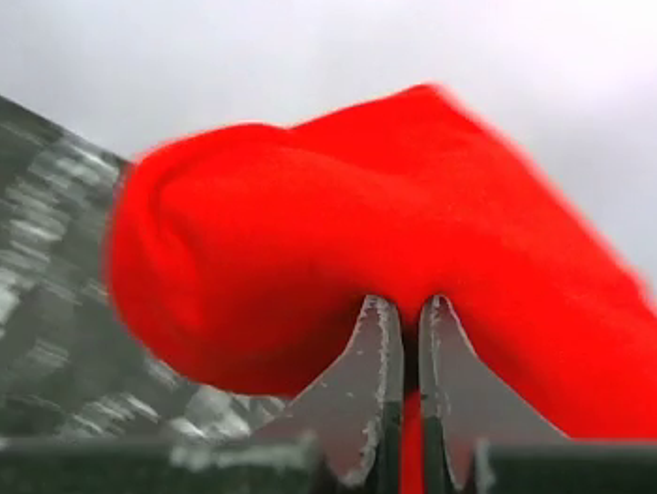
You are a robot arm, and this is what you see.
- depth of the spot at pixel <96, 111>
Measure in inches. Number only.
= 27
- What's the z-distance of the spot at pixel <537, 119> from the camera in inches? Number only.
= 20
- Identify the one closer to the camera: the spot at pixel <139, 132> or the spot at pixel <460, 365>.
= spot at pixel <460, 365>
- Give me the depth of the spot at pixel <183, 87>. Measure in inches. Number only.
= 24
